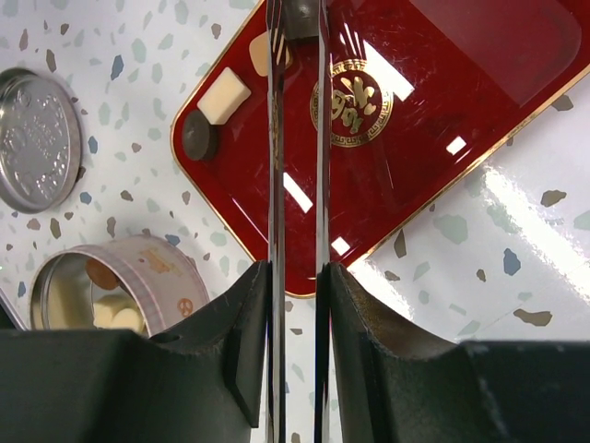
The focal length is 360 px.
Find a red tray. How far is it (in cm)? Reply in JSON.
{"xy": [459, 73], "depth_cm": 21.0}
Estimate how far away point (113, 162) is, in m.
0.32
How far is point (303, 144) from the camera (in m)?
0.25
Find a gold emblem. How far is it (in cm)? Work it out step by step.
Pixel: (361, 101)
Endpoints: (362, 60), (362, 144)
Apparent size = 144 - 60 = 84 px
True size ≈ 5.3 cm
Depth = focal length × true size / apparent size = 360 × 5.3 / 84 = 22.7 cm
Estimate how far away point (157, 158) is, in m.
0.30
